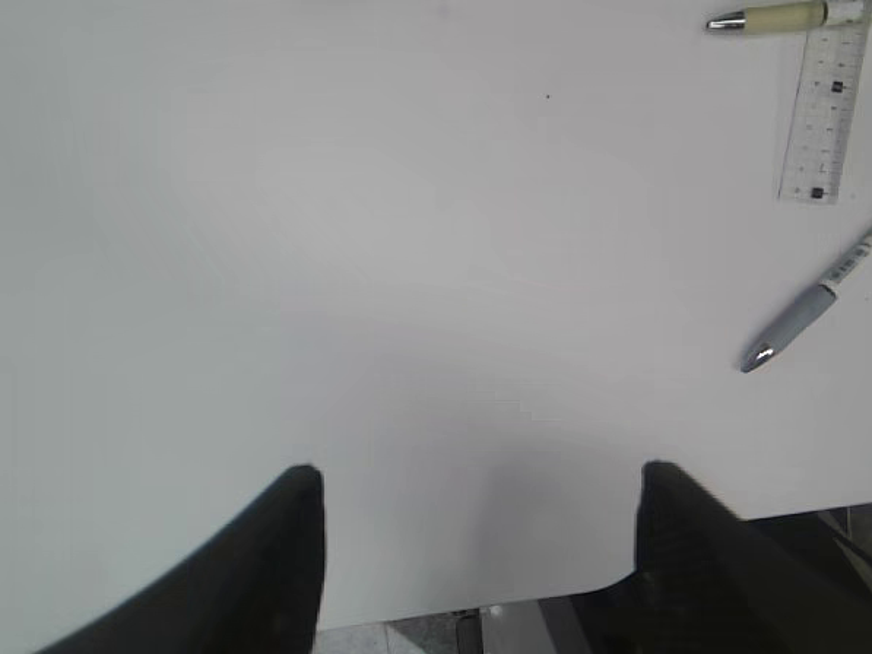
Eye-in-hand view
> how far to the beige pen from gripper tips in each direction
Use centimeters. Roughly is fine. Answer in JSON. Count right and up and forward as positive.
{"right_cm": 13, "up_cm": 8, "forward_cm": 27}
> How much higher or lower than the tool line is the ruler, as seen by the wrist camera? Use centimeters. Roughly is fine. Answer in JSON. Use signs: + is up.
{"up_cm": 7}
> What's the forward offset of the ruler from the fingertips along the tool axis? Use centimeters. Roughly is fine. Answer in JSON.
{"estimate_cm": 27}
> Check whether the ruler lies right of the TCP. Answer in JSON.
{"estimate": true}
